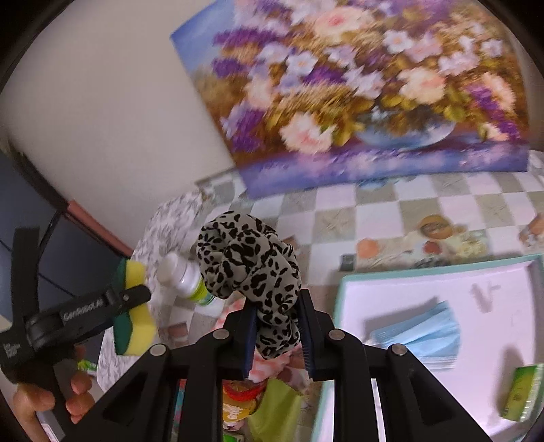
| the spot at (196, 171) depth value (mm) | 543 |
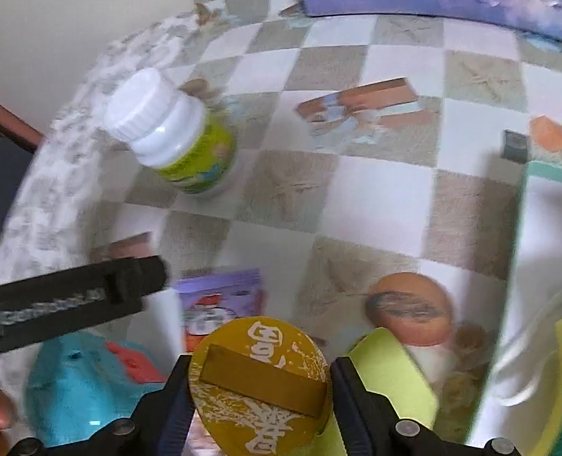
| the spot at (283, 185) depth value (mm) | 234 |
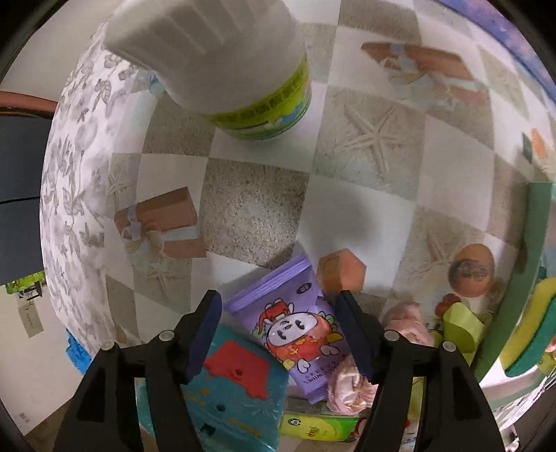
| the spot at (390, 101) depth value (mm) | 88 |
